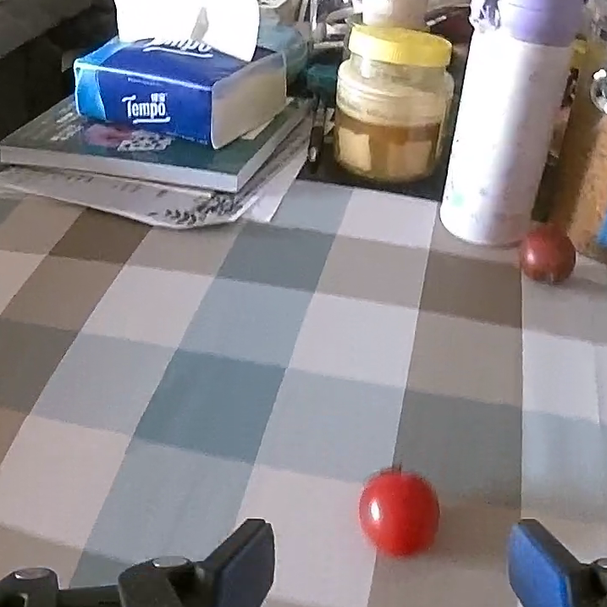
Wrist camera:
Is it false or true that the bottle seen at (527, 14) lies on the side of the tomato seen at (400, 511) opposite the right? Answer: false
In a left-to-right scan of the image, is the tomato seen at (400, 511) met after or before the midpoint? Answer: after
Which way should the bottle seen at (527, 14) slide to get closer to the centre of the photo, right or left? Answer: left
